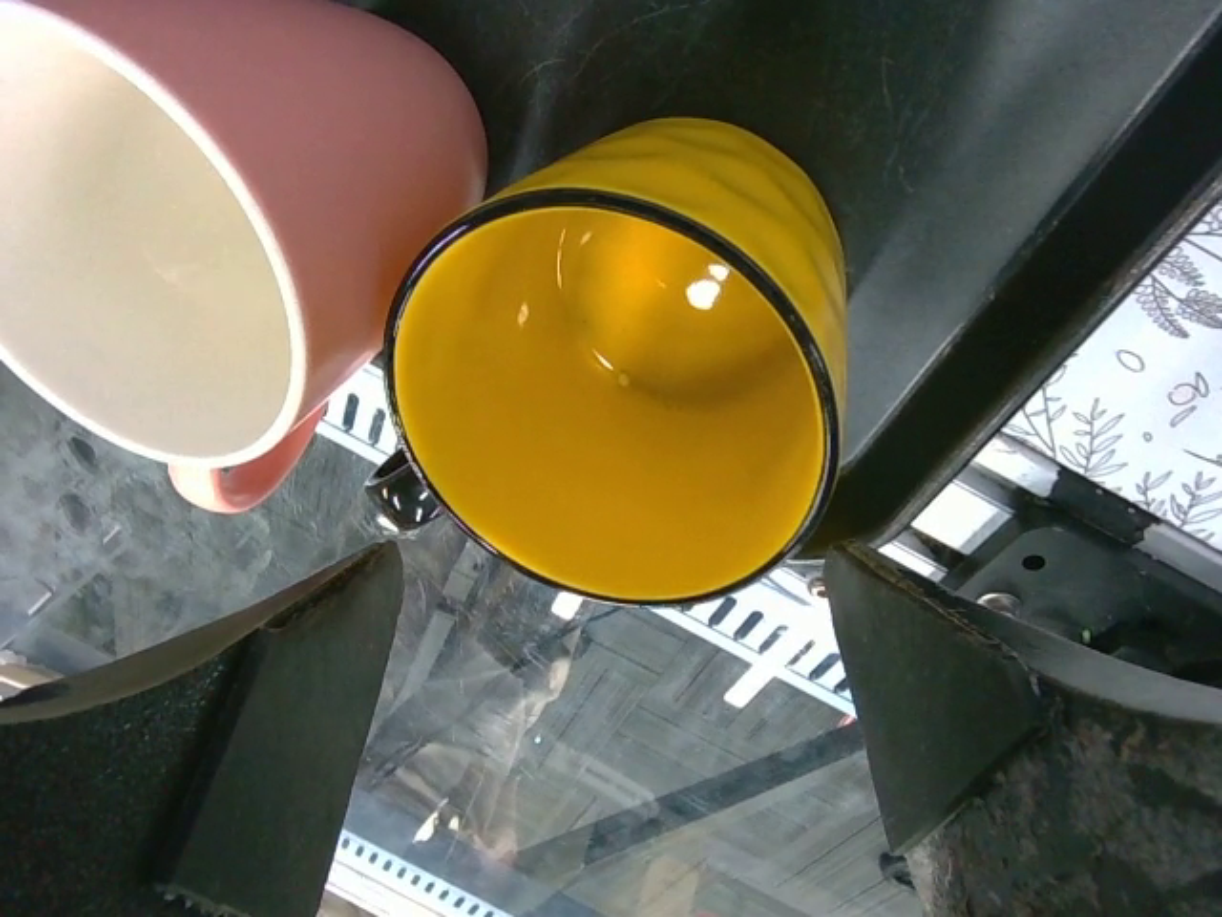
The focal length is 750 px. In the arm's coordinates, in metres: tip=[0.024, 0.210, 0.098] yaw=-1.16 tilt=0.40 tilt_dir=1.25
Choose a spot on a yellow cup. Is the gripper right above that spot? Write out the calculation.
Yellow cup: pixel (617, 339)
Going straight down, the gripper lands at: (672, 439)
Offset right in the picture ≈ -0.022 m
Offset up in the picture ≈ 0.012 m
Picture right, in the arm's axes = (cos(yaw), sin(yaw)) = (cos(-1.16), sin(-1.16)) = (0.399, -0.917)
Picture up, in the arm's axes = (-sin(yaw), cos(yaw)) = (0.917, 0.399)
Move = offset right × picture right + offset up × picture up = -0.022 × (0.399, -0.917) + 0.012 × (0.917, 0.399) = (0.002, 0.025) m
Target = tip + move = (0.024, 0.210) + (0.002, 0.025) = (0.026, 0.235) m
Distance to move = √(0.002² + 0.025²) = 0.025 m
Lined up (within 0.02 m)? 0.025 ≥ 0.02, so no
